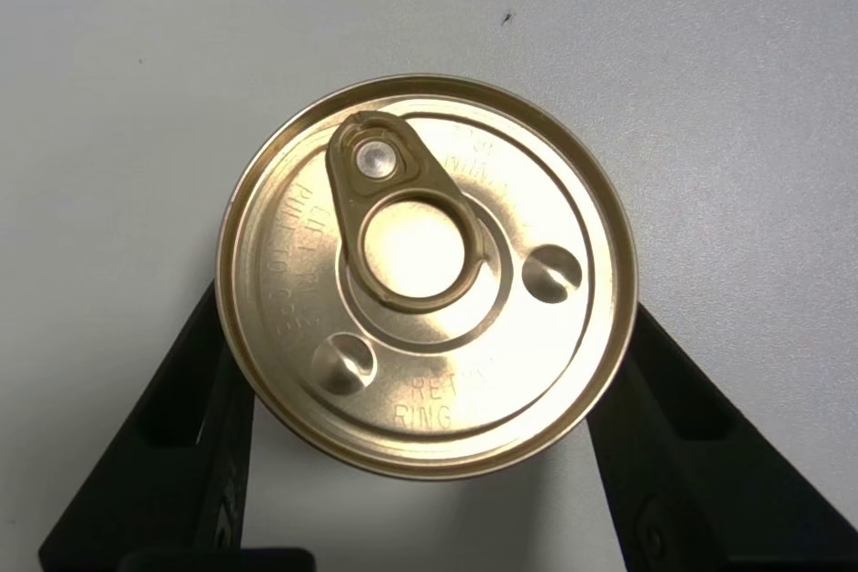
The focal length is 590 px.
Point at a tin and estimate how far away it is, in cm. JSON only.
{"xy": [426, 274], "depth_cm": 9.2}
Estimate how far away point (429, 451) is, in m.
0.09
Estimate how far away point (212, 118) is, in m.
0.14
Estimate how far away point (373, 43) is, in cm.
13.9
